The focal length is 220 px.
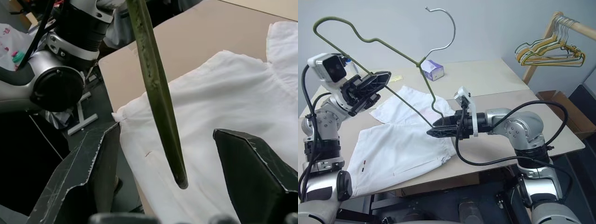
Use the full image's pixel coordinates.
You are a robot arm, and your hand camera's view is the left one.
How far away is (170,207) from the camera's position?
0.25 metres

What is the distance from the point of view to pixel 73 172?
6.2cm

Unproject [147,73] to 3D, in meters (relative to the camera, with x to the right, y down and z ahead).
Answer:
(-0.001, -0.014, 0.080)

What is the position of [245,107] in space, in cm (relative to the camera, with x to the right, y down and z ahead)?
(13.2, -0.6, 30.1)

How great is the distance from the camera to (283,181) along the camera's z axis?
60mm

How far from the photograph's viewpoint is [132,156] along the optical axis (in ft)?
1.04

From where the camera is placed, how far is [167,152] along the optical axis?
8.1 centimetres

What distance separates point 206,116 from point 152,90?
0.26m

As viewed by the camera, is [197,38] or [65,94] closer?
[65,94]

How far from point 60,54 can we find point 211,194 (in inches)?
9.80

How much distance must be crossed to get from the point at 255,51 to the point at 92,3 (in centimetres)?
28.6

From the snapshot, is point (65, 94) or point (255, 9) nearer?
point (65, 94)

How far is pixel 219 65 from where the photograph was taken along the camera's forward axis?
15.35 inches

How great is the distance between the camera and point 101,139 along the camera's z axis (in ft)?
0.25

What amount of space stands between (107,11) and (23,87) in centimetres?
14.5

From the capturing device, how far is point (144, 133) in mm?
344

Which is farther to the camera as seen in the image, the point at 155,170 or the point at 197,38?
the point at 197,38
